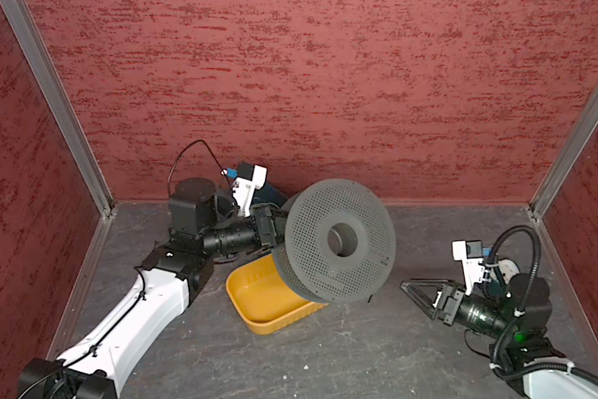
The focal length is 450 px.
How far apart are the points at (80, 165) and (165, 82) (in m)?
0.338
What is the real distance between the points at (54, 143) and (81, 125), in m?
0.082
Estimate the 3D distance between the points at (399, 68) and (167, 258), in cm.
64.2
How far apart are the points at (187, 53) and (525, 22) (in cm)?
67.6
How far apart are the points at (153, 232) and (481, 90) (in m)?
0.863
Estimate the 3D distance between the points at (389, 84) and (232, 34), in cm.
34.6
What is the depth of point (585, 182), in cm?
108.8
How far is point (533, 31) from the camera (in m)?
0.898
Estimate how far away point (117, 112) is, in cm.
105.4
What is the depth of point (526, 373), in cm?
63.5
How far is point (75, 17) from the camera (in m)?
0.890
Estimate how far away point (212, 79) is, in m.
0.979
